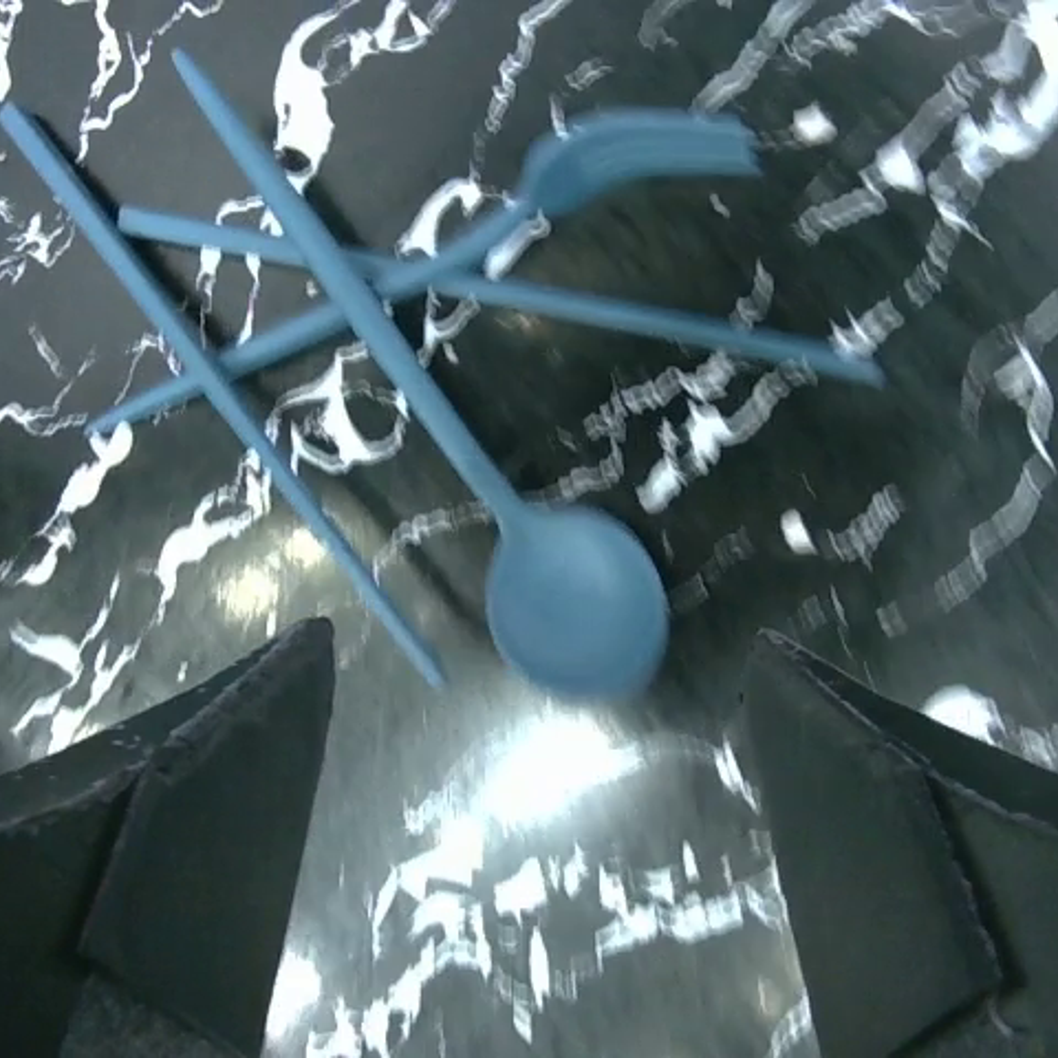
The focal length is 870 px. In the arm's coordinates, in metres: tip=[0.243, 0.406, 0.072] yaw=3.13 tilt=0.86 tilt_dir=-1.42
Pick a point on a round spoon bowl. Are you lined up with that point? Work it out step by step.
Round spoon bowl: pixel (576, 594)
Spot straight below the gripper: (573, 616)
Gap right in the image ≈ 0.000 m
Gap up in the image ≈ 0.005 m
Image right, in the arm's axes = (cos(yaw), sin(yaw)) = (cos(3.13), sin(3.13)) = (-1.000, 0.012)
Image up, in the arm's axes = (-sin(yaw), cos(yaw)) = (-0.012, -1.000)
Move = gap right × image right + gap up × image up = 0.000 × (-1.000, 0.012) + 0.005 × (-0.012, -1.000) = (0.000, -0.005) m
New position = tip + move = (0.243, 0.406) + (0.000, -0.005) = (0.243, 0.401) m
Distance to move = √(0.000² + (-0.005)²) = 0.005 m
Lined up (within 0.02 m)? 0.005 < 0.02, so yes
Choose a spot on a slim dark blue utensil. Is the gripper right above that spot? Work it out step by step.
Slim dark blue utensil: pixel (16, 122)
Spot straight below the gripper: (573, 616)
Gap right in the image ≈ -0.142 m
Gap up in the image ≈ 0.126 m
Image right, in the arm's axes = (cos(yaw), sin(yaw)) = (cos(3.13), sin(3.13)) = (-1.000, 0.012)
Image up, in the arm's axes = (-sin(yaw), cos(yaw)) = (-0.012, -1.000)
Move = gap right × image right + gap up × image up = -0.142 × (-1.000, 0.012) + 0.126 × (-0.012, -1.000) = (0.140, -0.128) m
New position = tip + move = (0.243, 0.406) + (0.140, -0.128) = (0.383, 0.278) m
Distance to move = √(0.140² + (-0.128)²) = 0.190 m
Lined up (within 0.02 m)? 0.190 ≥ 0.02, so no
